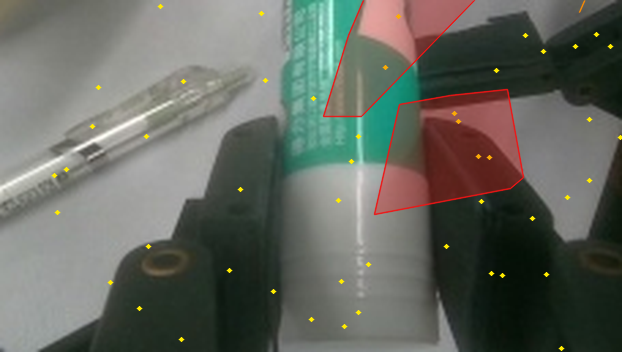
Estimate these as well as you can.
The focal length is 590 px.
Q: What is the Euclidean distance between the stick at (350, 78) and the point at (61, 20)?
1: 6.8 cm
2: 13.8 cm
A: 2
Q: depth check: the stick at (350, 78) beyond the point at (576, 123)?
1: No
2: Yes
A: 1
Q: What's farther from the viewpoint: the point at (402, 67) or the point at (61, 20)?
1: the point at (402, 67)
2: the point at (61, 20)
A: 2
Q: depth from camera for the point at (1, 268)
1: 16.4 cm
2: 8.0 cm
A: 1
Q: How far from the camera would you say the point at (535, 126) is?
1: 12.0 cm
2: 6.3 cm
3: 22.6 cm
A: 3
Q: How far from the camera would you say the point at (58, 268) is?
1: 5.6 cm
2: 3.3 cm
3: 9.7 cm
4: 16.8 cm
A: 4
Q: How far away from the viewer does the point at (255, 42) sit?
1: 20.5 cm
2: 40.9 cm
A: 1
